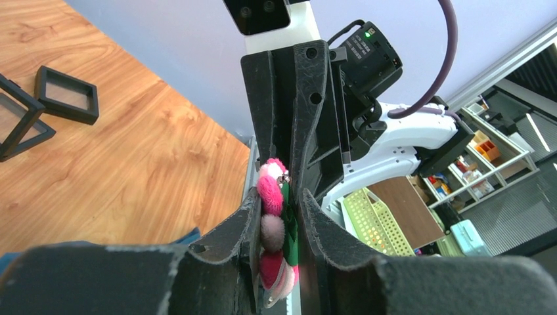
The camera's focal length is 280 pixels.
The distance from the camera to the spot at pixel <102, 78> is 48.3 centimeters.
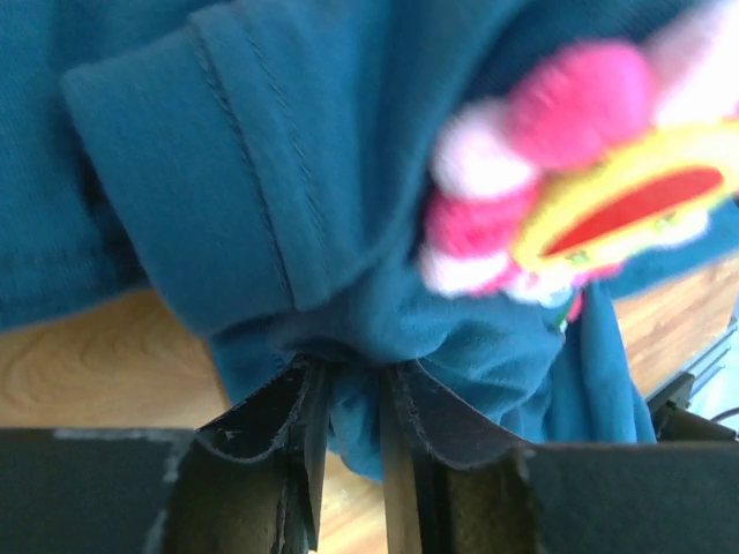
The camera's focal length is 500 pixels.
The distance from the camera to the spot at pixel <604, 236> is 10.1 centimeters.
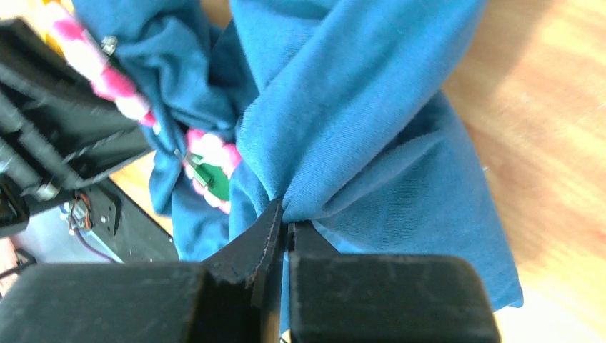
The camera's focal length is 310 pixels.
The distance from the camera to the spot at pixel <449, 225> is 16.5 centimeters.
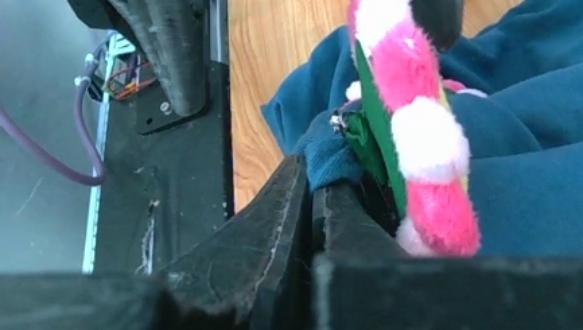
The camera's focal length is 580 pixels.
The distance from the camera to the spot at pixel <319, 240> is 9.9 centimeters.
